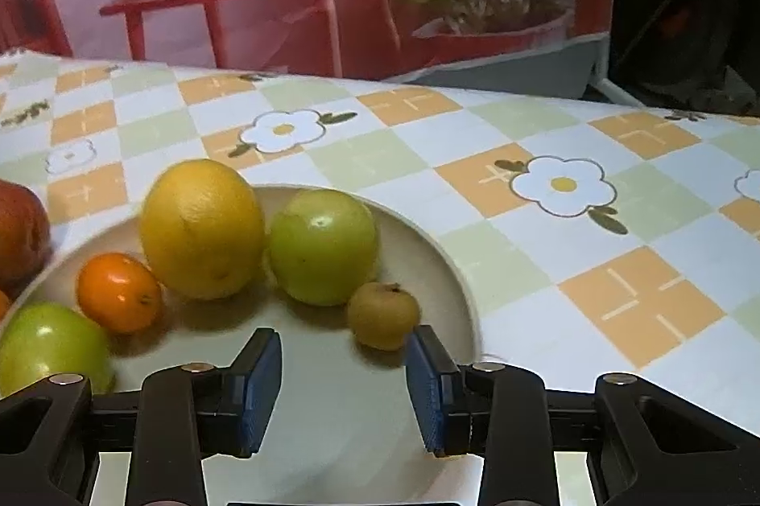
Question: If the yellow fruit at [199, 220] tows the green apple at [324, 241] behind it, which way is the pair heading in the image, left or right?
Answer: Left

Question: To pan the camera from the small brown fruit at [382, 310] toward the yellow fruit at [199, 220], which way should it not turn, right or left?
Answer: Right

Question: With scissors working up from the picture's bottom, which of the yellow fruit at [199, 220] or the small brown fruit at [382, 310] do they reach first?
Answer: The small brown fruit

